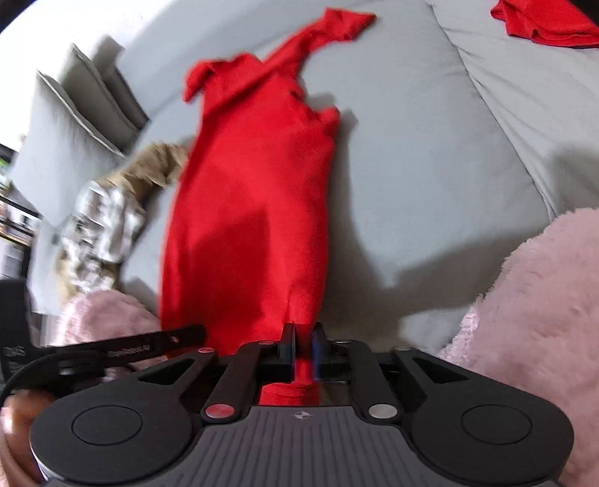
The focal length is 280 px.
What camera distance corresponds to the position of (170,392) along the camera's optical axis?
60mm

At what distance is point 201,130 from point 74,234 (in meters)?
0.29

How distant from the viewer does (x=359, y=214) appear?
8.40 inches

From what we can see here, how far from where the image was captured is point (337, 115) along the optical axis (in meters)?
0.26

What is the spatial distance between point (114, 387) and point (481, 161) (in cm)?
25.8

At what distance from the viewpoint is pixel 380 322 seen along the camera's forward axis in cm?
18.0

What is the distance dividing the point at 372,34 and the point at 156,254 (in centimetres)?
44.6

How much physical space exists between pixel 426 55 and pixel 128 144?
2.773 ft

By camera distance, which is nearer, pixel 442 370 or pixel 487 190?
pixel 442 370

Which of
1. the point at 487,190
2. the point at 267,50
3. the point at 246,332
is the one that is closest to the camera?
the point at 487,190

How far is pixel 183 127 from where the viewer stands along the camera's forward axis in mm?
485

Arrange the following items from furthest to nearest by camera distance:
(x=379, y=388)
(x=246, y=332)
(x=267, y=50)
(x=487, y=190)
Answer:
(x=267, y=50)
(x=246, y=332)
(x=487, y=190)
(x=379, y=388)

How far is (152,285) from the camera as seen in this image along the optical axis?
301 mm

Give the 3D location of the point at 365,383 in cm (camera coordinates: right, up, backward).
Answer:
(1.6, -3.2, -6.9)

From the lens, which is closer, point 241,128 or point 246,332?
point 246,332

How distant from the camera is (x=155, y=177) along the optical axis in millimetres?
383

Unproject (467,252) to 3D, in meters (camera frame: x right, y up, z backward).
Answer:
(0.108, 0.006, -0.166)

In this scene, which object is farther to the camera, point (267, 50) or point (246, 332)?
point (267, 50)

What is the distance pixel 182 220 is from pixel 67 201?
0.91 m

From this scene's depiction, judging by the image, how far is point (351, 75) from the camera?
29.6cm

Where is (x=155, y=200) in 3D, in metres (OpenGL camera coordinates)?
(-0.232, 0.095, -0.385)

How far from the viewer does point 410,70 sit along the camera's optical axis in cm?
25.7

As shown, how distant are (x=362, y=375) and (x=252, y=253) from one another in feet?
0.58
